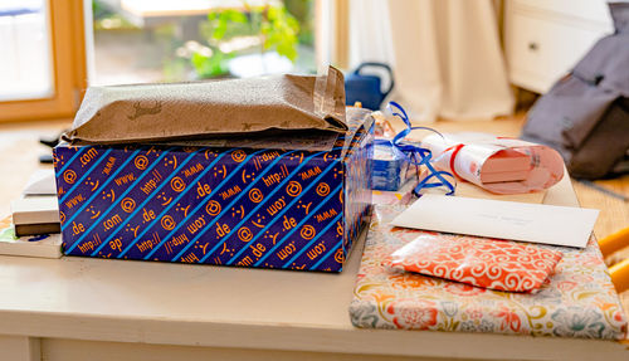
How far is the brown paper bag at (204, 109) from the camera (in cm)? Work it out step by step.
Edges: (76, 113), (345, 98)
True size ≈ 28.9 cm
Apparent size = √((345 - 76)² + (113 - 98)²) = 269 px
Focal length ≈ 1420 px
Distance = focal length · true size / apparent size = 1420 · 28.9 / 269 = 152.6 cm
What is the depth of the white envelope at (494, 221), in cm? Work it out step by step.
Edges: (402, 210), (593, 229)
True size ≈ 22.0 cm
Apparent size = √((593 - 402)² + (229 - 210)²) = 192 px
Distance = focal length · true size / apparent size = 1420 · 22.0 / 192 = 162.7 cm
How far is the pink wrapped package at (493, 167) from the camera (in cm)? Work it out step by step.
Edges: (422, 145), (565, 166)
True size ≈ 18.5 cm
Apparent size = √((565 - 422)² + (166 - 145)²) = 145 px
Distance = focal length · true size / apparent size = 1420 · 18.5 / 145 = 181.2 cm
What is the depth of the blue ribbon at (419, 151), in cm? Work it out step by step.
Edges: (386, 105), (454, 194)
True size ≈ 14.3 cm
Apparent size = √((454 - 386)² + (194 - 105)²) = 112 px
Distance = focal length · true size / apparent size = 1420 · 14.3 / 112 = 181.3 cm
